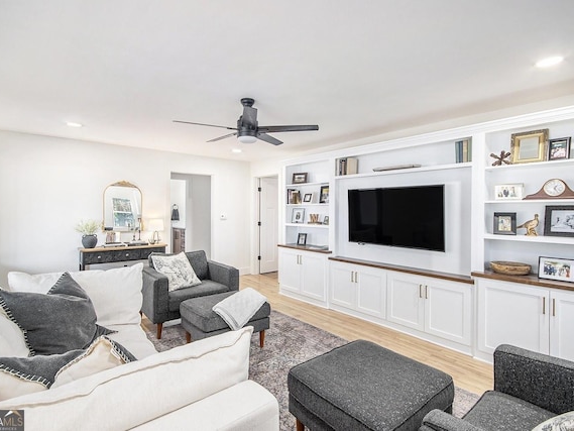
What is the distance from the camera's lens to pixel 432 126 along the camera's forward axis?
3.90 m

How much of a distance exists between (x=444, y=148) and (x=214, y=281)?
327 centimetres

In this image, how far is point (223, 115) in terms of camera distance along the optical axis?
349 cm

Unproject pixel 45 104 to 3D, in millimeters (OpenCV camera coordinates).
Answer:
(-2502, -1151, 3174)

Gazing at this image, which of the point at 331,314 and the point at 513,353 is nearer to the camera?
the point at 513,353

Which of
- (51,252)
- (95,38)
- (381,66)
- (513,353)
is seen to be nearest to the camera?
(513,353)

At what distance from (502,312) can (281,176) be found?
3717 mm

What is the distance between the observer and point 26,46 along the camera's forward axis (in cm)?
207

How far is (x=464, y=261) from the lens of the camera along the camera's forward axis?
345cm

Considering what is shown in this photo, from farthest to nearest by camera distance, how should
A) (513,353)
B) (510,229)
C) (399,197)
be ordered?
(399,197) > (510,229) > (513,353)

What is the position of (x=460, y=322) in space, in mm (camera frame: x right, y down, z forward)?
(1750, 1079, 3136)

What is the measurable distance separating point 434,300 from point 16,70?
435cm

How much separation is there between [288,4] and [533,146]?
2643 millimetres

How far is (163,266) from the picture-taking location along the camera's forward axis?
3.65 meters

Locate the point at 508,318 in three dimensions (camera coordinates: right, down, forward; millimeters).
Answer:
(2002, 929, 2811)

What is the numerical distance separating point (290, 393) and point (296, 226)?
370cm

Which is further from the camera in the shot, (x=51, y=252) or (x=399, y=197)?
(x=51, y=252)

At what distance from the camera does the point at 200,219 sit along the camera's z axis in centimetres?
722

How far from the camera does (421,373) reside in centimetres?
176

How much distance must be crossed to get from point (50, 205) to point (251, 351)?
386 centimetres

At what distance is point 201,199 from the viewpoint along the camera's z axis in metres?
7.25

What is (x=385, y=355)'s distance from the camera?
1.96 m
